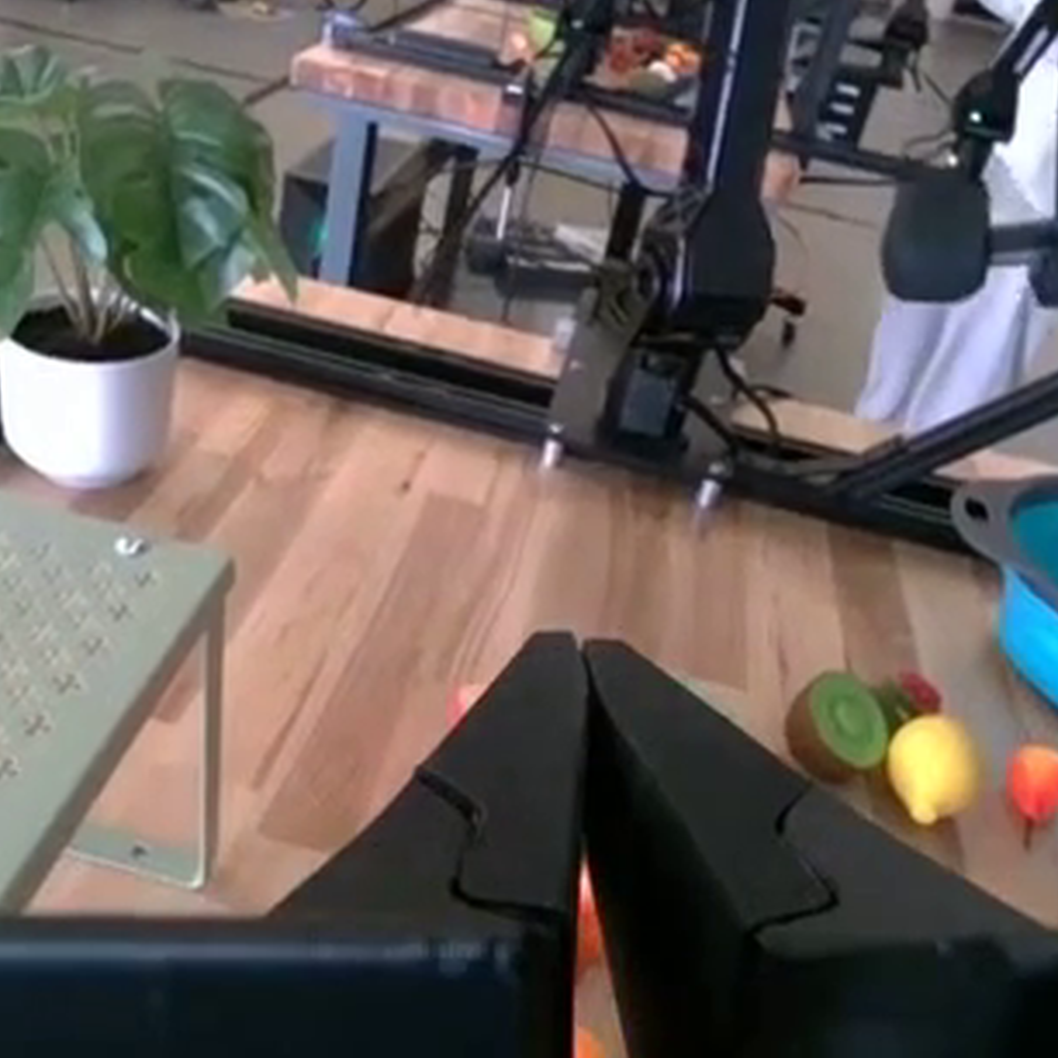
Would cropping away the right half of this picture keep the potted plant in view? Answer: yes
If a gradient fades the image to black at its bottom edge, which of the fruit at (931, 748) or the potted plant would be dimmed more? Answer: the fruit
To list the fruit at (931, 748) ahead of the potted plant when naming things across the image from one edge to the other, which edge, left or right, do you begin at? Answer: right
